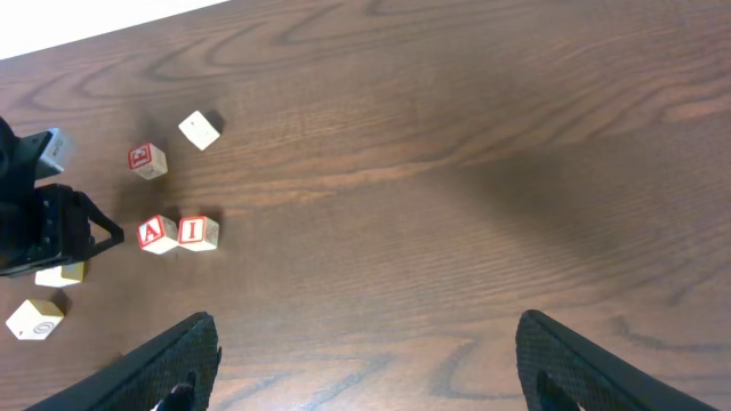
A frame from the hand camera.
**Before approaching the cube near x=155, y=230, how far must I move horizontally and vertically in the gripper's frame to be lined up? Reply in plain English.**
The sideways and vertical offset from the gripper's axis to the cube near x=155, y=230 is 22.9 centimeters to the left and 12.4 centimeters down.

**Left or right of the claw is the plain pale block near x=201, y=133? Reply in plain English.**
Left, judging by the image.

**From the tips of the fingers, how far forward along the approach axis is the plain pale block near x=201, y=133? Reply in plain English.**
Approximately 37.0 centimeters.

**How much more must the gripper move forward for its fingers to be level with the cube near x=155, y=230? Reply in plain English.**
About 28.5 centimeters, forward only.

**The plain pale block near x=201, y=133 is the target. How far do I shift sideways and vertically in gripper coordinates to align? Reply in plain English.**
Move 19.7 centimeters to the left and 3.6 centimeters down.

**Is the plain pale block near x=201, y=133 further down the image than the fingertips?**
No.

